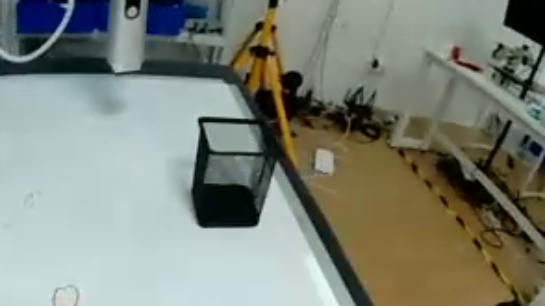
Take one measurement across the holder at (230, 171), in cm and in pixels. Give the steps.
Physical size: about 11.8 cm
Edge pixels: (233, 119), (233, 227)
Apparent size = 227 - 119 = 108 px
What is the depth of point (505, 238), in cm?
211.1
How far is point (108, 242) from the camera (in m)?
0.365
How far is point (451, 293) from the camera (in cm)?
161.1
